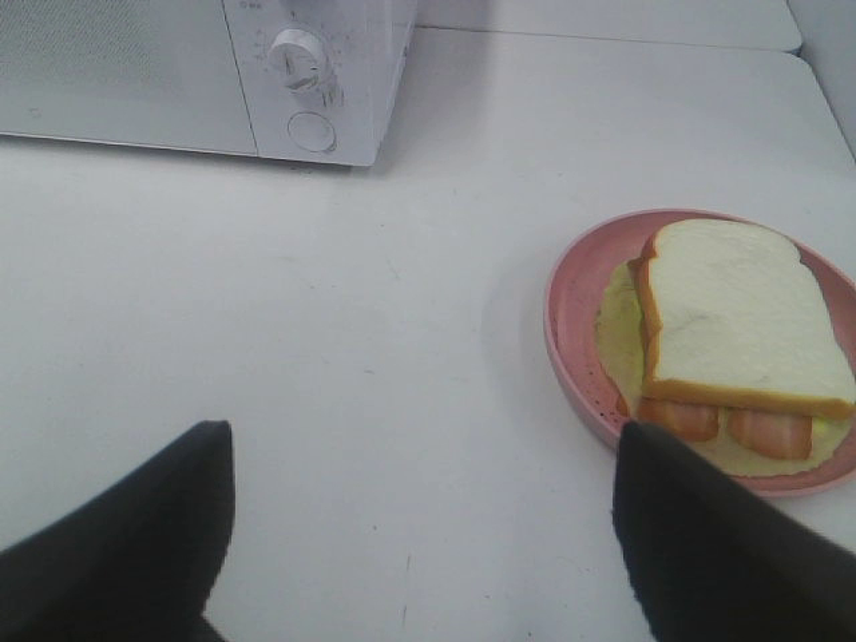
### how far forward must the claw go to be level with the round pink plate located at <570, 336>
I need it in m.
0.285 meters

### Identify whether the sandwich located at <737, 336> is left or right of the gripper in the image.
Right

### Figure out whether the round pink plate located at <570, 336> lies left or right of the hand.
Right

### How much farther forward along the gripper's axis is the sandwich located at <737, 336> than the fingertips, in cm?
24.1 centimeters

